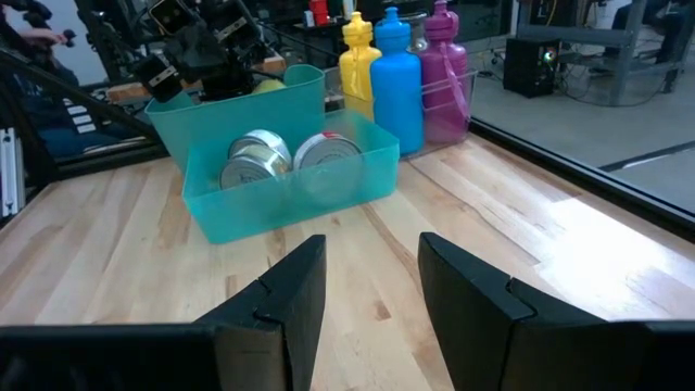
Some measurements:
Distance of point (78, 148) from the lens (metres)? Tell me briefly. In camera coordinates, point (78, 148) has a depth of 0.759 m.
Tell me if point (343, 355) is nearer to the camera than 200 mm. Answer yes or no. No
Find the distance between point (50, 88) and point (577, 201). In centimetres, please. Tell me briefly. Point (50, 88) and point (577, 201) are 79.3 cm apart.
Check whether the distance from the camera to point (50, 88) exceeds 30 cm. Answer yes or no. Yes
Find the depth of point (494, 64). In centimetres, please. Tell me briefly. Point (494, 64) sits 419.2 cm from the camera.
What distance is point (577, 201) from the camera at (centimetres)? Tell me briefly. Point (577, 201) is at a depth of 38.3 cm.
